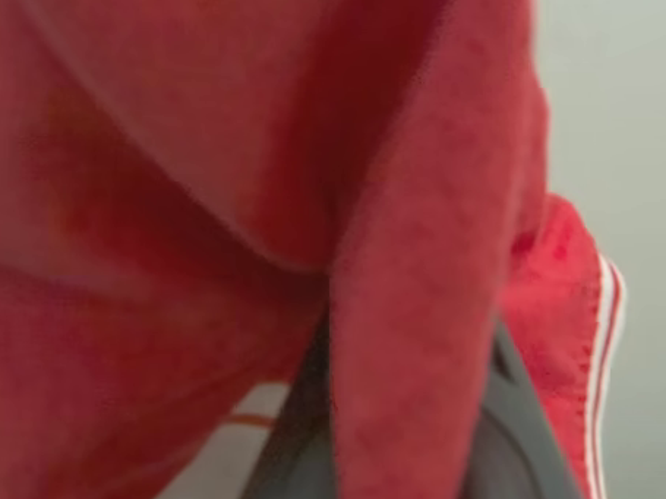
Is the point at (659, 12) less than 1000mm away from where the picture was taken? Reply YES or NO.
YES
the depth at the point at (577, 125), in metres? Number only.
0.631
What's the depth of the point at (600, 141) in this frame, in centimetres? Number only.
64.2
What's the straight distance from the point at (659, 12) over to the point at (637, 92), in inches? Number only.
2.9
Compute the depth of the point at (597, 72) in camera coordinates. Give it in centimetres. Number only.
61.6
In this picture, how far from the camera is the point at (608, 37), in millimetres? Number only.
607
